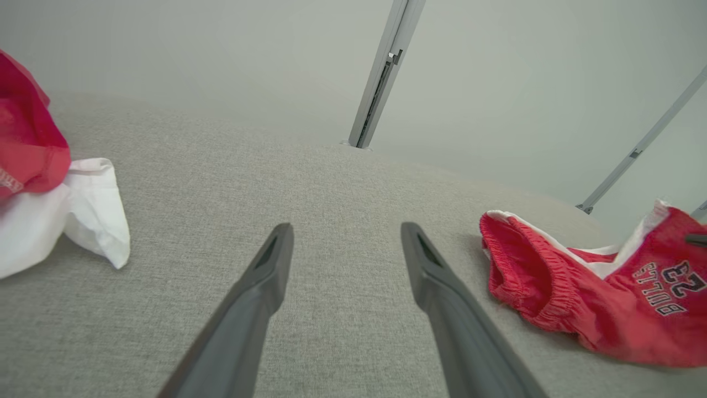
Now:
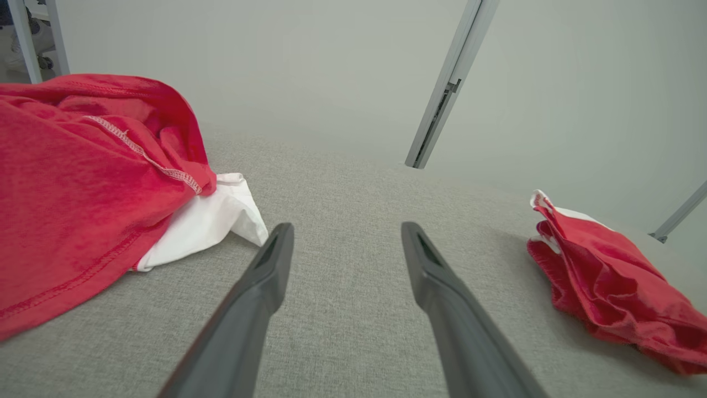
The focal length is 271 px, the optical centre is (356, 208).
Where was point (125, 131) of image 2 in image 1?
out of view
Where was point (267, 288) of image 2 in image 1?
on the gripper
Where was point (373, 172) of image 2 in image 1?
[297, 152]
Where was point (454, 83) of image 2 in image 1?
[395, 54]
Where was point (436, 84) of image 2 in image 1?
[376, 55]
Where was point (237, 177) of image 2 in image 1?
[99, 163]
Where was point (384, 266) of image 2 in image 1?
[290, 270]
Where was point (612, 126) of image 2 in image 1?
[548, 102]
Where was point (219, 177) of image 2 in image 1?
[73, 164]
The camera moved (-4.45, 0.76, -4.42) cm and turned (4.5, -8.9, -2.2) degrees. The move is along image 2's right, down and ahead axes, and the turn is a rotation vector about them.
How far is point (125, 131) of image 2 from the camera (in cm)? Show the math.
In image 1: out of view, so can't triangulate
Estimated depth ≈ 21.0 cm
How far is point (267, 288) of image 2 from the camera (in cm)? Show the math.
In image 1: it moves with the camera, so can't triangulate
Estimated depth ≈ 7.5 cm
